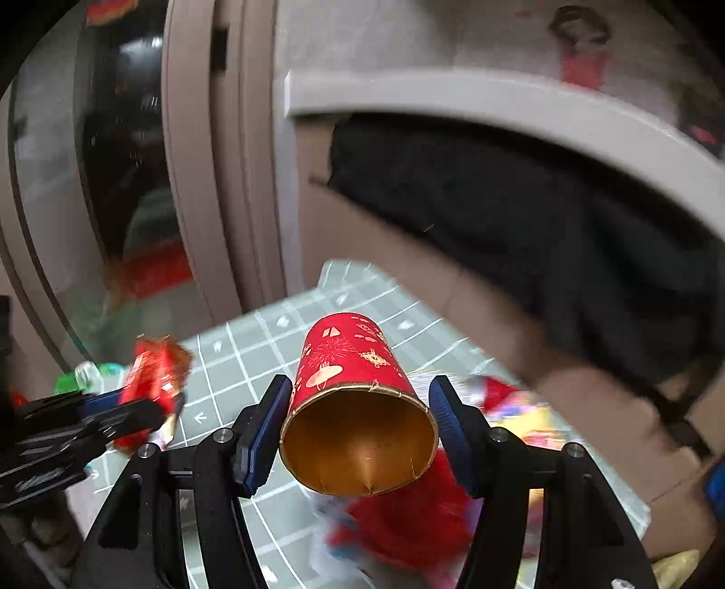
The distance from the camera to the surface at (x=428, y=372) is 327 millimeters.
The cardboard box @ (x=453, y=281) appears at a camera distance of 366 millimeters.
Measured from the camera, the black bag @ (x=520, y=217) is 232 millimeters away.
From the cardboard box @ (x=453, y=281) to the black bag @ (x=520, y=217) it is 148 millimeters.
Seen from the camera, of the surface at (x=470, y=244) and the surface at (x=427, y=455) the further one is the surface at (x=470, y=244).
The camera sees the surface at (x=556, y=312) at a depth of 207 millimeters.
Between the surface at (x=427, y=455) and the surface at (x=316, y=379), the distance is 51 millimeters.
